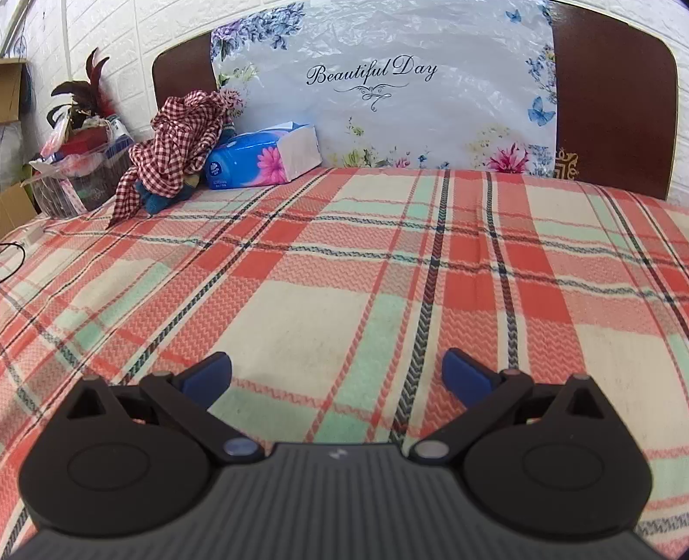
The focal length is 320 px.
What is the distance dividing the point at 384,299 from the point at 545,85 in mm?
348

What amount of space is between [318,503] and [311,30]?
0.470 metres

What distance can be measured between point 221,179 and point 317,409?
0.365 m

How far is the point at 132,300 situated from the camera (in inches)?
8.56

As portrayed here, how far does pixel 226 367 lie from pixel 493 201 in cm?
27.6

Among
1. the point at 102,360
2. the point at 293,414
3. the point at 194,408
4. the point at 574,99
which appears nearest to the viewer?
the point at 194,408

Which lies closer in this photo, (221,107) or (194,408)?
(194,408)

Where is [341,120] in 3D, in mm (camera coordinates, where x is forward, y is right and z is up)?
(403, -4, 216)

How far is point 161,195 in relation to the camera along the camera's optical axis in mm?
360

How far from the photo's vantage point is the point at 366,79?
35.8 centimetres

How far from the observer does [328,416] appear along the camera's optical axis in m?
0.133

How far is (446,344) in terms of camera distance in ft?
0.521

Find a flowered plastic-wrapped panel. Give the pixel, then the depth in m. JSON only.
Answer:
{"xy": [388, 85], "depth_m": 0.355}

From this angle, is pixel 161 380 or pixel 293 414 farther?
pixel 293 414

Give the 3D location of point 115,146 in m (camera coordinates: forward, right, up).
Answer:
(0.491, -0.461, 0.270)

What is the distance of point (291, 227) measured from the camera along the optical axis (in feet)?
0.925

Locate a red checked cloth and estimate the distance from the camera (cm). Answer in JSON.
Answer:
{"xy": [180, 132], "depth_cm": 33.8}

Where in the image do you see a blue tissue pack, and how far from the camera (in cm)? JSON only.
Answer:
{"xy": [262, 161], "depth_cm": 36.8}

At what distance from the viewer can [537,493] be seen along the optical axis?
4.1 cm

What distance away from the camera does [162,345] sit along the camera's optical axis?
177 mm
